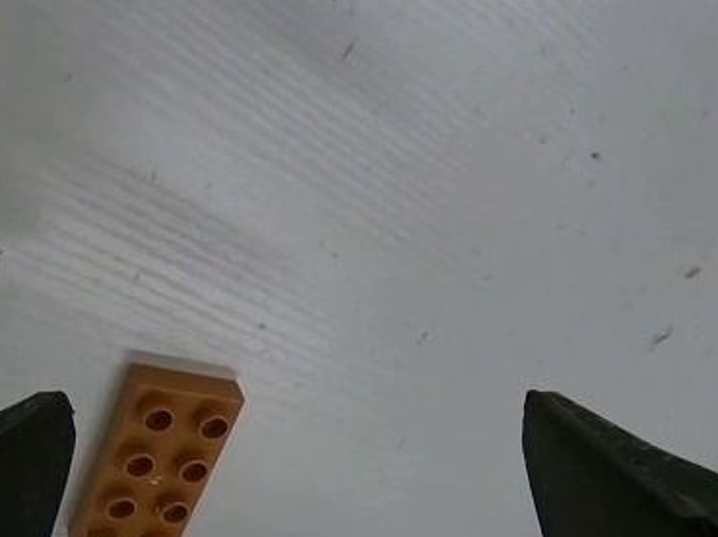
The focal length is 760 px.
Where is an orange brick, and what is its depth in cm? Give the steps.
Location: (156, 462)
Edge pixels: (100, 445), (208, 484)
Size in the image = sqrt((208 - 100)^2 + (484 - 445)^2) = 115 px
True size: about 3.2 cm
Depth = focal length * true size / size in the image = 760 * 3.2 / 115 = 21.1 cm
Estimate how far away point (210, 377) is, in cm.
21.3
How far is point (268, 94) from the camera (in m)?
0.176
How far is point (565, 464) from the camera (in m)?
0.124
